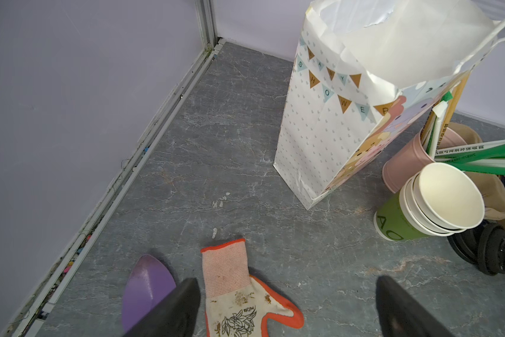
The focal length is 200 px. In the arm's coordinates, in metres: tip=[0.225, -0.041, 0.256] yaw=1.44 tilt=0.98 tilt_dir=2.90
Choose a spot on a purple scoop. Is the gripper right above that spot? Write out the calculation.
Purple scoop: pixel (150, 284)
Where the gripper would land: (257, 292)
Gap right in the image: about -0.153 m
Gap up in the image: about 0.010 m
Image right, in the arm's axes = (cos(yaw), sin(yaw)) = (cos(1.44), sin(1.44)) = (0.130, 0.991)
Image up, in the arm's axes = (-sin(yaw), cos(yaw)) = (-0.991, 0.130)
Move = gap right * image right + gap up * image up = -0.153 * (0.130, 0.991) + 0.010 * (-0.991, 0.130) = (-0.030, -0.150) m
Target = tip + move = (0.225, -0.041) + (-0.030, -0.150) = (0.195, -0.191) m
Distance to move = sqrt((-0.030)^2 + (-0.150)^2) = 0.153 m
Lined up (within 0.02 m)? 0.153 >= 0.02, so no
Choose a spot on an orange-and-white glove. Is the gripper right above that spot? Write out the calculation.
Orange-and-white glove: pixel (243, 303)
Where the gripper would land: (257, 292)
Gap right in the image: about -0.019 m
Gap up in the image: about -0.012 m
Image right, in the arm's axes = (cos(yaw), sin(yaw)) = (cos(1.44), sin(1.44)) = (0.130, 0.991)
Image up, in the arm's axes = (-sin(yaw), cos(yaw)) = (-0.991, 0.130)
Move = gap right * image right + gap up * image up = -0.019 * (0.130, 0.991) + (-0.012) * (-0.991, 0.130) = (0.009, -0.020) m
Target = tip + move = (0.225, -0.041) + (0.009, -0.020) = (0.234, -0.061) m
Distance to move = sqrt(0.009^2 + (-0.020)^2) = 0.022 m
Lined up (within 0.02 m)? 0.022 >= 0.02, so no
